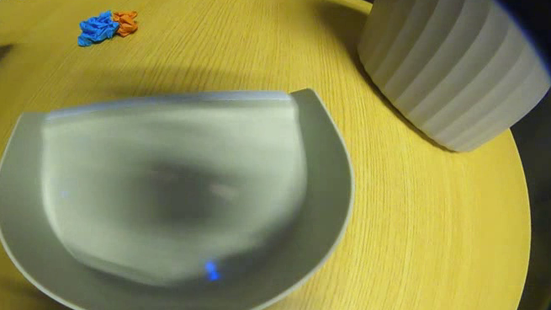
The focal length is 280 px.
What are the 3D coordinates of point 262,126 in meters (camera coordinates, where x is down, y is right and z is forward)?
(-0.021, -0.008, 0.180)

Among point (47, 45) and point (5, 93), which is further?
point (47, 45)

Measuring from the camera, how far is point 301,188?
0.541 ft

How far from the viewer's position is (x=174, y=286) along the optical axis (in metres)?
0.120

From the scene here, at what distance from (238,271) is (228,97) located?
12.3 centimetres

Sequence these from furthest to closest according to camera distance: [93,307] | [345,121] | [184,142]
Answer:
[345,121], [184,142], [93,307]

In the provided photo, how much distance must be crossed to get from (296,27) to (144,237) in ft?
0.939

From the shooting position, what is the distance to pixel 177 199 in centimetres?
14.6

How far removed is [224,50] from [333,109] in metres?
0.110

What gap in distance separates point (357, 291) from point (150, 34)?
297mm

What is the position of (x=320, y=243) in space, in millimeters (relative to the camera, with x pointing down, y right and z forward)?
(47, 25, 127)

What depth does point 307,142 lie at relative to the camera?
6.94 inches

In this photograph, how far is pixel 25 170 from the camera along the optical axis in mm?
113

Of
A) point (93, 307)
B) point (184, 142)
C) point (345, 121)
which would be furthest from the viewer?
point (345, 121)

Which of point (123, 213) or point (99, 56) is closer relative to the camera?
point (123, 213)

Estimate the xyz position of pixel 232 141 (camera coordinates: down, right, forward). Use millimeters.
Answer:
(-10, -27, 171)

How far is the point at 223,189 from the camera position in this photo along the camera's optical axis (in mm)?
155

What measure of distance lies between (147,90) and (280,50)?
0.133 m

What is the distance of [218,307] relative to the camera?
0.108 metres

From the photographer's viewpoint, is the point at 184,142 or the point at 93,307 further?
the point at 184,142

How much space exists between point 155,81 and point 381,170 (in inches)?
7.50

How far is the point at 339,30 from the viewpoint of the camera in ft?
1.003

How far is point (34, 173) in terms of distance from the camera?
12.0 cm
